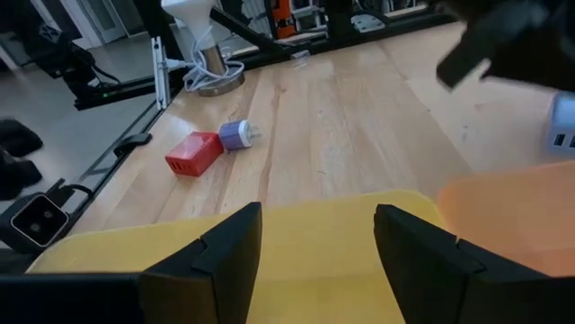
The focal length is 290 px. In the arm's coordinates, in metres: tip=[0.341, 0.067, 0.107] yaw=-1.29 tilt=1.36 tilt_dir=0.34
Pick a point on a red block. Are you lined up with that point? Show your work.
Red block: pixel (196, 152)
Spot straight below the gripper: below the image
Offset right in the image ~ -0.142 m
Offset up in the image ~ 0.208 m
Image right, in the arm's axes = (cos(yaw), sin(yaw)) = (cos(-1.29), sin(-1.29)) = (0.277, -0.961)
Image up, in the arm's axes = (-sin(yaw), cos(yaw)) = (0.961, 0.277)
Move = offset right * image right + offset up * image up = -0.142 * (0.277, -0.961) + 0.208 * (0.961, 0.277) = (0.161, 0.194) m
New position = tip + move = (0.341, 0.067) + (0.161, 0.194) = (0.502, 0.261) m
Distance to move = sqrt(0.161**2 + 0.194**2) = 0.252 m
Lined up (within 0.02 m)? 0.252 >= 0.02, so no
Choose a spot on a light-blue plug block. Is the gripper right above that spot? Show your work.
Light-blue plug block: pixel (560, 140)
Spot straight below the gripper: below the image
Offset right in the image ~ 0.191 m
Offset up in the image ~ 0.125 m
Image right, in the arm's axes = (cos(yaw), sin(yaw)) = (cos(-1.29), sin(-1.29)) = (0.277, -0.961)
Image up, in the arm's axes = (-sin(yaw), cos(yaw)) = (0.961, 0.277)
Move = offset right * image right + offset up * image up = 0.191 * (0.277, -0.961) + 0.125 * (0.961, 0.277) = (0.173, -0.149) m
New position = tip + move = (0.341, 0.067) + (0.173, -0.149) = (0.514, -0.082) m
Distance to move = sqrt(0.173**2 + (-0.149)**2) = 0.228 m
Lined up (within 0.02 m)? 0.228 >= 0.02, so no
